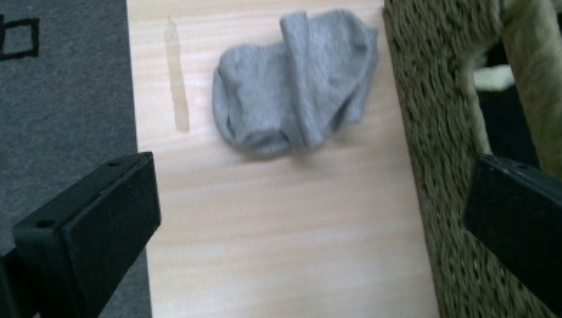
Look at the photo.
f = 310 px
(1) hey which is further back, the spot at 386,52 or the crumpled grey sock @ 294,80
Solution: the spot at 386,52
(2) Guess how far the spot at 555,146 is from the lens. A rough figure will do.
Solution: 11 centimeters
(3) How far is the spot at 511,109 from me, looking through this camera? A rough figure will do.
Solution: 19 centimeters
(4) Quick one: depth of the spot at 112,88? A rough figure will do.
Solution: 90 centimeters
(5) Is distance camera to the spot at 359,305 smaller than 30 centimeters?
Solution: yes
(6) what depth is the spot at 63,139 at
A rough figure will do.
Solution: 87 centimeters
